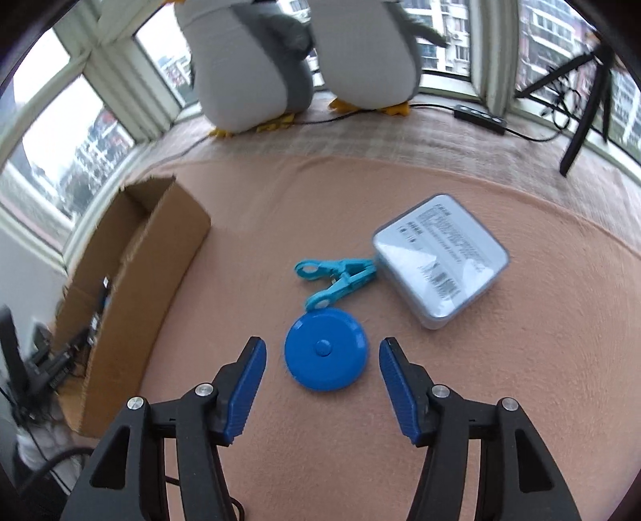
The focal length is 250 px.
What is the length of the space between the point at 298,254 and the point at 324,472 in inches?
6.07

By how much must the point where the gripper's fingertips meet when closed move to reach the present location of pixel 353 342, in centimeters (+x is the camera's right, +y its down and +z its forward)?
(1.6, 0.0, 0.5)

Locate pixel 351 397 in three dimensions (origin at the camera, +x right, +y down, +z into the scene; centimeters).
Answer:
(1.8, 7.1, 13.5)

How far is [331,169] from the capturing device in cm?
21.9

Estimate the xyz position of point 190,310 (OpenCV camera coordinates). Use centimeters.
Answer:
(-11.4, 2.8, 19.2)

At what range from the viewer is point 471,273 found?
12.1cm

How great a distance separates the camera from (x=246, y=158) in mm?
271

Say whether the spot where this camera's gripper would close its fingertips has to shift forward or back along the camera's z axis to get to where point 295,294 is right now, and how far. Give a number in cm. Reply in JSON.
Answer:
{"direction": "forward", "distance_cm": 4.3}

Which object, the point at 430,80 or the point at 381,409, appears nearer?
the point at 381,409

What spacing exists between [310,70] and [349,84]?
0.087 meters

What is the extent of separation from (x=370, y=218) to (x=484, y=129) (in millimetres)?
198

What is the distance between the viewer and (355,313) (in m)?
0.156

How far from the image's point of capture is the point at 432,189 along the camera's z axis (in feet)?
0.590

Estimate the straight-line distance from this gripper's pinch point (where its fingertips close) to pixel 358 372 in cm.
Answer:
2.6

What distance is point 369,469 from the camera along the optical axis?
112 millimetres

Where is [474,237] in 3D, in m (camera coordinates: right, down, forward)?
(0.094, -0.025, 0.129)

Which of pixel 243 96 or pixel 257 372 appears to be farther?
pixel 243 96

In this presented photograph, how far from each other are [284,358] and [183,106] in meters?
0.664

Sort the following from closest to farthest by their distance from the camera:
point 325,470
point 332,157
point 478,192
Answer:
1. point 325,470
2. point 478,192
3. point 332,157

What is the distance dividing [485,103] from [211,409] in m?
0.406

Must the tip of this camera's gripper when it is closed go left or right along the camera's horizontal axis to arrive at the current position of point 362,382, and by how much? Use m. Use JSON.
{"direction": "right", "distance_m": 0.023}

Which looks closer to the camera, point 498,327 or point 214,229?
point 498,327

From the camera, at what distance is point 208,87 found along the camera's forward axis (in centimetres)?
23.3

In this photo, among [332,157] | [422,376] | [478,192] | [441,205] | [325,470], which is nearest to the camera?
[422,376]

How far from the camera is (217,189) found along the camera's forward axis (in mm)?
256

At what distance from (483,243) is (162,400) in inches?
10.69

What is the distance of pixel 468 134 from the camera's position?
0.203 meters
